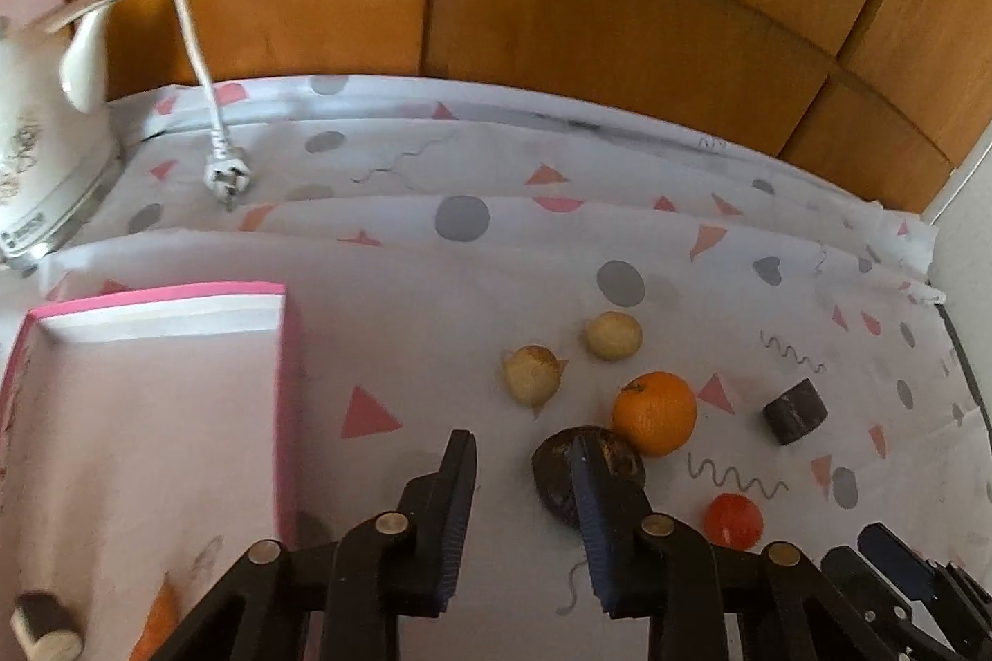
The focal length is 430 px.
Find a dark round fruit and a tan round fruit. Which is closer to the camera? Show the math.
Dark round fruit: at (550, 458), depth ≈ 16.2 cm
Tan round fruit: at (615, 333), depth ≈ 20.4 cm
Compare the depths: 16.2 < 20.4
Closer to the camera: dark round fruit
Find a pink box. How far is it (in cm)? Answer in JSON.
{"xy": [158, 371], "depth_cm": 14.5}
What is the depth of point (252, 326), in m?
0.165
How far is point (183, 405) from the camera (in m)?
0.142
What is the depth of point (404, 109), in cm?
29.0
